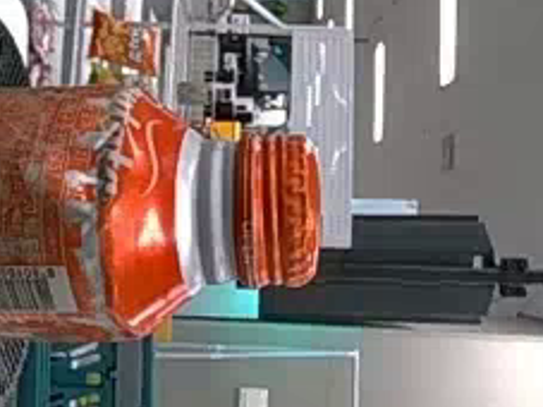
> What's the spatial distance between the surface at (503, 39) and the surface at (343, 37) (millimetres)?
About 2436 mm
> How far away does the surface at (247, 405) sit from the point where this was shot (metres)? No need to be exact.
About 2.25 m
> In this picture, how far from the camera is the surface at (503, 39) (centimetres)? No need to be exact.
About 363 cm
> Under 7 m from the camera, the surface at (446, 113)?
Yes
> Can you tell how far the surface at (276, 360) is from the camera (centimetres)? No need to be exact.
About 228 cm
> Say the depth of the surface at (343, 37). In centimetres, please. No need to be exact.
About 166 cm
